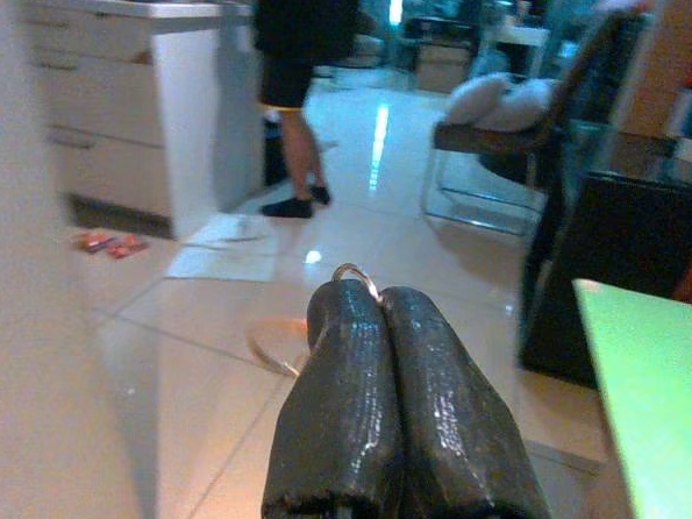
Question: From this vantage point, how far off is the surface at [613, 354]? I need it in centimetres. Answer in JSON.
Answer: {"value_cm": 42.9}

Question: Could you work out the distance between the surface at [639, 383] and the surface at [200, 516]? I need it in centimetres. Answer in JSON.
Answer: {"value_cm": 69.7}

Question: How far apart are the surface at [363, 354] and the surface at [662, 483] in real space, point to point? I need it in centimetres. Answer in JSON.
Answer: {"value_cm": 34.8}

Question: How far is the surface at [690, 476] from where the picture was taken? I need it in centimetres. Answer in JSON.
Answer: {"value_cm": 31.8}

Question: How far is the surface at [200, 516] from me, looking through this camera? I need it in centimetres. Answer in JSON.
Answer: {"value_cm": 77.4}

